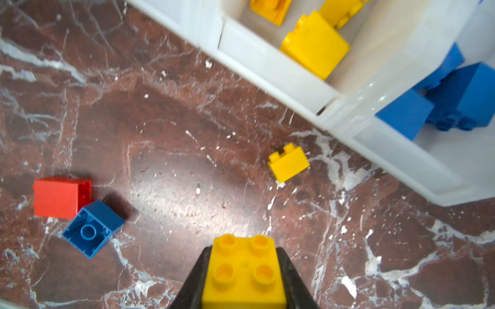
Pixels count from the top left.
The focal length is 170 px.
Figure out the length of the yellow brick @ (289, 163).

roughly 3.3 centimeters

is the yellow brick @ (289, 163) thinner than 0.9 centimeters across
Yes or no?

no

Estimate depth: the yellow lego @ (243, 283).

roughly 6.8 centimeters

